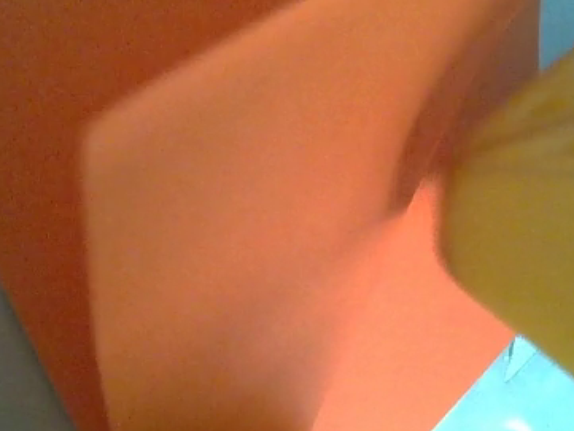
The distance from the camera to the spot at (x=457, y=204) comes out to 7.0 cm.
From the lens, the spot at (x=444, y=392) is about 11.6 cm away.
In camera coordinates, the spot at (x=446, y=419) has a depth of 12.0 cm.
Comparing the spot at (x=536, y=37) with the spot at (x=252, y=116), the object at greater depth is the spot at (x=536, y=37).
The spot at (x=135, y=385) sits 6.3 cm from the camera.
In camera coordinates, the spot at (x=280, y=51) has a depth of 6.5 cm.
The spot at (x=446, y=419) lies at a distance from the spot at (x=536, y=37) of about 7.3 cm.
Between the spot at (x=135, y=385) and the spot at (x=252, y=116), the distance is 3.0 cm.
